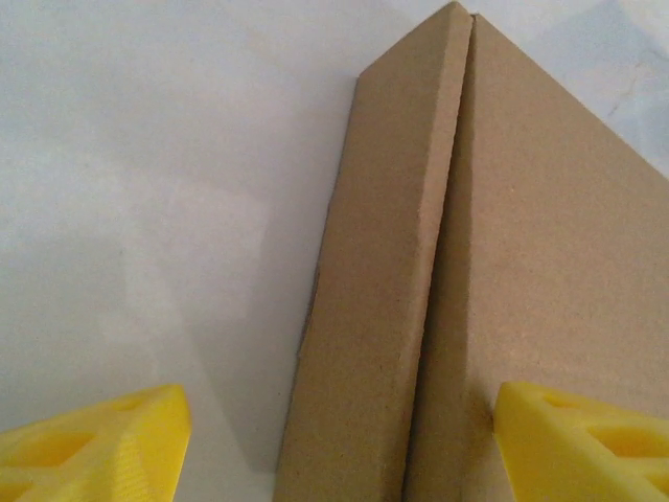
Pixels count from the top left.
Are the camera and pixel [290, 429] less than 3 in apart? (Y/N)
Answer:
N
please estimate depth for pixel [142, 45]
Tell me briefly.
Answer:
Roughly 4.8 in.
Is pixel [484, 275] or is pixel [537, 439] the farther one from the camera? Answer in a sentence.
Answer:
Pixel [484, 275] sits farther back.
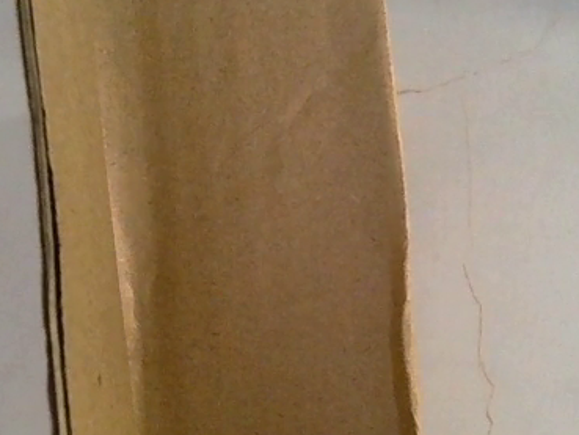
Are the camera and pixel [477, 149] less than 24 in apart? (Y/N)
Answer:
Y
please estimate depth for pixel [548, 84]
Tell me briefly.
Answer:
Roughly 10.4 in.
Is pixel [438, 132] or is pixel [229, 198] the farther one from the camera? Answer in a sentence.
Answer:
Pixel [438, 132] sits farther back.
